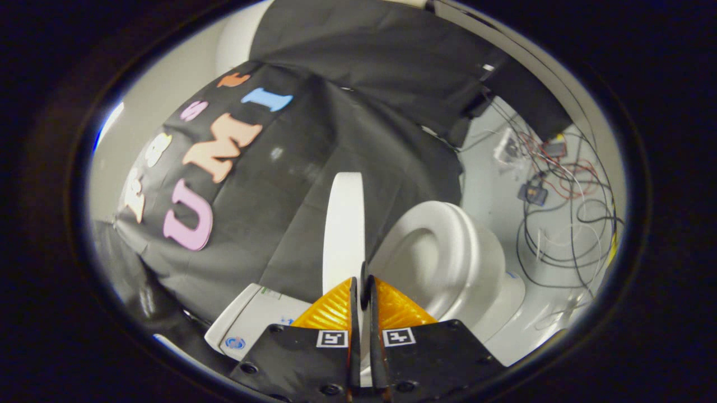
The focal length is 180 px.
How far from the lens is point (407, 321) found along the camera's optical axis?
0.080m

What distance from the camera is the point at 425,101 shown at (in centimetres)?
76.6

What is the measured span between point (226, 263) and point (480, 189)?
1.036m

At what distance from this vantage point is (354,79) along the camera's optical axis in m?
0.774

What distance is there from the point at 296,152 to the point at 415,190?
54.8cm

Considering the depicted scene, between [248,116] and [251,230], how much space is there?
23.40 inches

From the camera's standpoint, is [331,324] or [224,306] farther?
[224,306]

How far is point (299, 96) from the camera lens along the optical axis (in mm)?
718

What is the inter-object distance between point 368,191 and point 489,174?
1.639 feet

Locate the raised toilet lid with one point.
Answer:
(343, 224)

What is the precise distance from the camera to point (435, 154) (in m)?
0.878

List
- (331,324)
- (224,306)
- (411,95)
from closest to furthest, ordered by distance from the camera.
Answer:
(331,324), (224,306), (411,95)

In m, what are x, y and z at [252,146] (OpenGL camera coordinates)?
(-0.458, 0.297, -0.620)

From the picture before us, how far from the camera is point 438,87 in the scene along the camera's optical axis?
0.670m

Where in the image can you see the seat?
(442, 251)

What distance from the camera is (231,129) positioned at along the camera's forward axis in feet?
1.932

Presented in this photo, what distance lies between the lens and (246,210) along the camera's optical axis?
588mm

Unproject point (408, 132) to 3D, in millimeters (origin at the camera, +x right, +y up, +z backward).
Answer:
(236, 450, -855)

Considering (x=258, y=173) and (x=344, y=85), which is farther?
(x=344, y=85)
